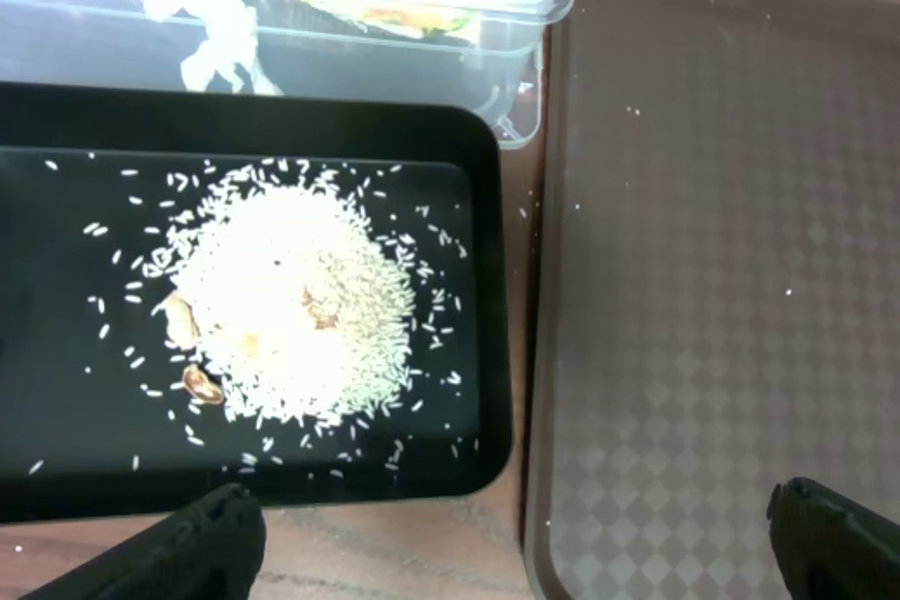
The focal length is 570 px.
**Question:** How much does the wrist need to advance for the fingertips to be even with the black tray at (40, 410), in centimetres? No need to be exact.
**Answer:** around 14 centimetres

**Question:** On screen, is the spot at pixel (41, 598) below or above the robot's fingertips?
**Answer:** below

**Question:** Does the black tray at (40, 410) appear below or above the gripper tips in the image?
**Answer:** above

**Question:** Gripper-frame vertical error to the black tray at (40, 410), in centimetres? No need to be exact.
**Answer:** down 8 centimetres

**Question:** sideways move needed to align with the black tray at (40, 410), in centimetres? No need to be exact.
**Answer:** left 21 centimetres

